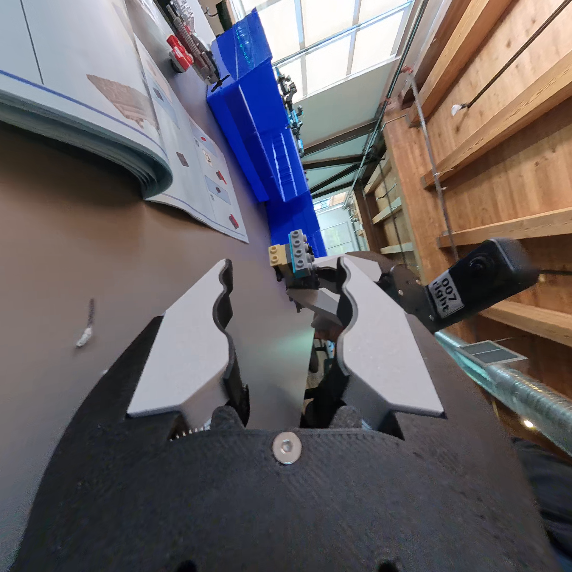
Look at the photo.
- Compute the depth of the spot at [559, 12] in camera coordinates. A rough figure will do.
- Its depth is about 213 cm.
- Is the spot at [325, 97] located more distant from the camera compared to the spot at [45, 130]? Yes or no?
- yes
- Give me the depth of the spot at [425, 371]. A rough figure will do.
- Its depth is about 7 cm.
